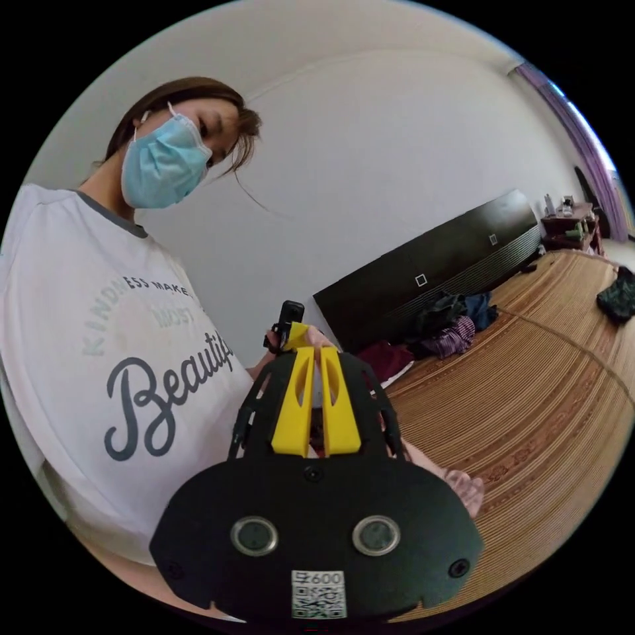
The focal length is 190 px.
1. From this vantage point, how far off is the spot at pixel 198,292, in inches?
51.5 inches.
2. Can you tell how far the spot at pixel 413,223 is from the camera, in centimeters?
89.1 centimeters.
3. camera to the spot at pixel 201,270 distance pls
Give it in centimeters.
124.4 centimeters.
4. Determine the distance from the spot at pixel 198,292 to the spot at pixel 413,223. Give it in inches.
62.5 inches.
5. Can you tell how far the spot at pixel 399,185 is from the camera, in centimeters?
84.0 centimeters.
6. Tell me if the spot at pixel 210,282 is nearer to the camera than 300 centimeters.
Yes.
